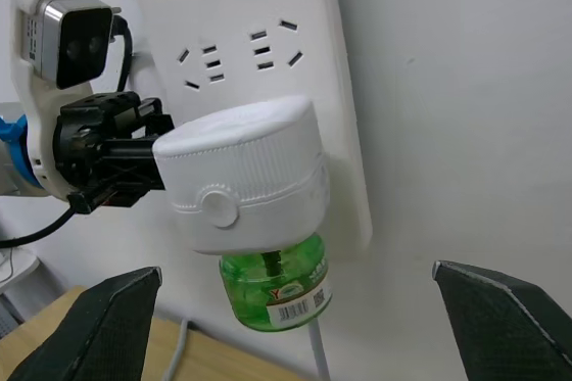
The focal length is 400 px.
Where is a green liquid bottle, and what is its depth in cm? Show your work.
Location: (275, 288)
Opposite edges: (229, 299), (326, 276)
Span in pixels = √((326 - 229)² + (299 - 276)²) = 100 px
Actual span ≈ 4.3 cm
Depth = focal length · actual span / span in pixels = 400 · 4.3 / 100 = 17.2 cm
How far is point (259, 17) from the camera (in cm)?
18.8
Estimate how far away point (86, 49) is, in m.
0.219
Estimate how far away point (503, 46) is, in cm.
16.3
